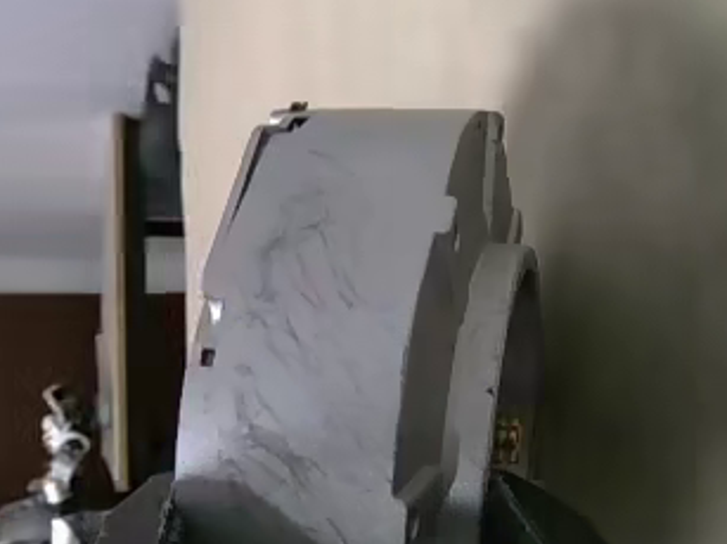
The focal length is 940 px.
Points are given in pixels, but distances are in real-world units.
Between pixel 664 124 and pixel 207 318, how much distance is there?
68 mm

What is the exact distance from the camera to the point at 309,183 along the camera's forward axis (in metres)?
0.102

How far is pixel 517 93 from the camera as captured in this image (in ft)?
0.549

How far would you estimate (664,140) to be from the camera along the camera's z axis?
0.128 metres

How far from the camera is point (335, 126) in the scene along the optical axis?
0.107 meters

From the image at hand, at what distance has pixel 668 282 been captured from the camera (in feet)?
0.407

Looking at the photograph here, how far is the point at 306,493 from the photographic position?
0.088 m

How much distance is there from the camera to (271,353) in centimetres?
9.2

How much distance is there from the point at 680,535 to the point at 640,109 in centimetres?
5.6

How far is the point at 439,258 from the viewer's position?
0.096 metres

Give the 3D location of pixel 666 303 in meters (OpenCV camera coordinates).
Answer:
(0.037, 0.004, 0.124)

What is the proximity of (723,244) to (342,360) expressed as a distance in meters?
0.052

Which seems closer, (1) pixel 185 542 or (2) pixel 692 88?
(1) pixel 185 542

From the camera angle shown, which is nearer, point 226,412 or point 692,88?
point 226,412

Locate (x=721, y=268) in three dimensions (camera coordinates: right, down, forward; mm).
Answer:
(41, 0, 116)

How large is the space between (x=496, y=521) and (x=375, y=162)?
3.9cm
